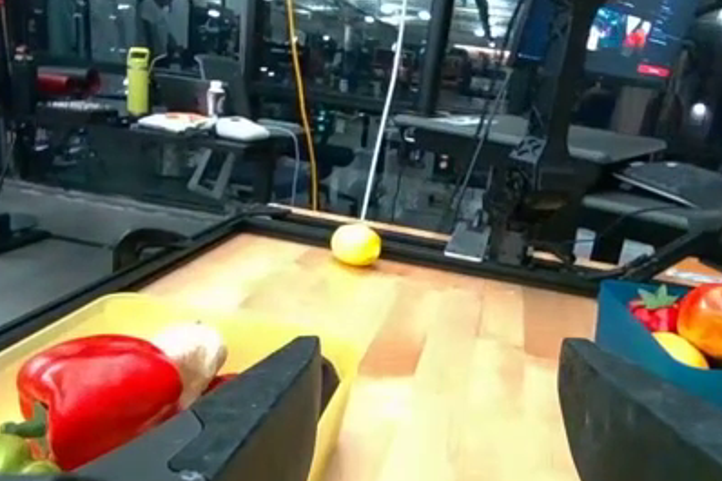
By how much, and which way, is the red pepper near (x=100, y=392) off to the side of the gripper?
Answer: Left: 15.9 centimeters
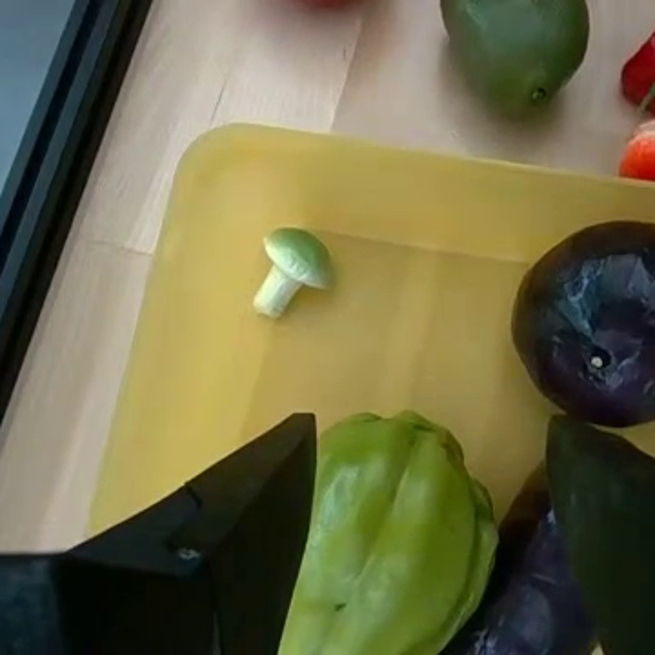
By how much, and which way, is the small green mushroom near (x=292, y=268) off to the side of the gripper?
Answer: Left: 4.6 centimeters
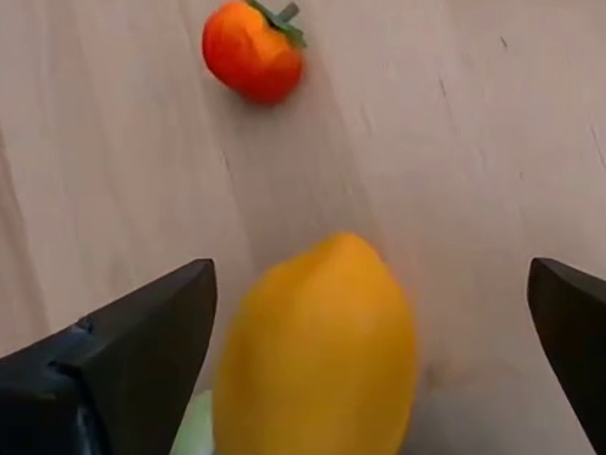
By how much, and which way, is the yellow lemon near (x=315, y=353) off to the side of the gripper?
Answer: Left: 1.5 centimeters
